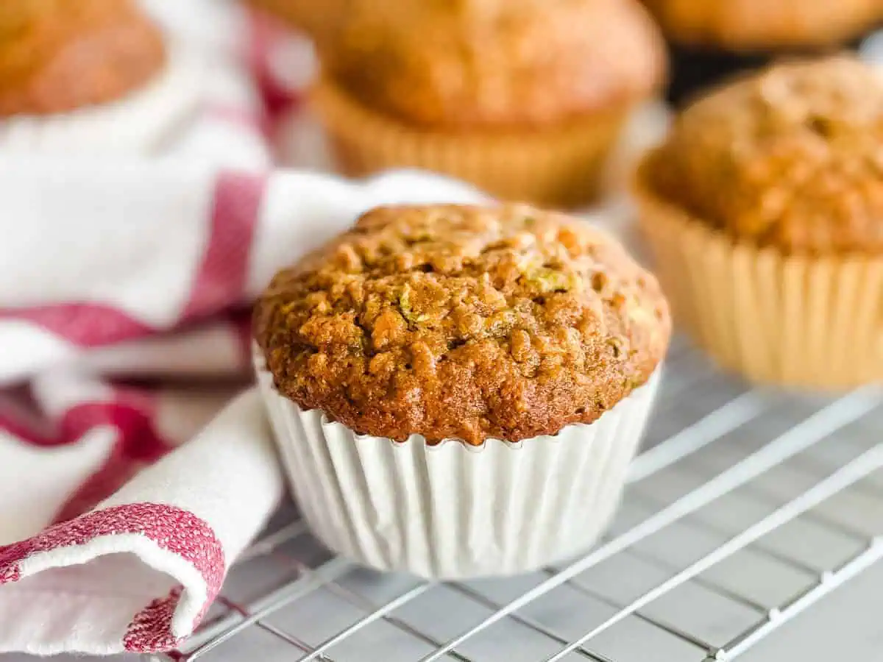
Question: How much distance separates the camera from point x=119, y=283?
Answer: 31.8 centimetres

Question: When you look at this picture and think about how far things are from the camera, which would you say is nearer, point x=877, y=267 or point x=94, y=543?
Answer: Point x=94, y=543

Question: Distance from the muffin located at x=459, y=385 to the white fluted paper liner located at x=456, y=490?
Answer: 2.0 centimetres

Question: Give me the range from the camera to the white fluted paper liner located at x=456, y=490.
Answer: 27.2 centimetres

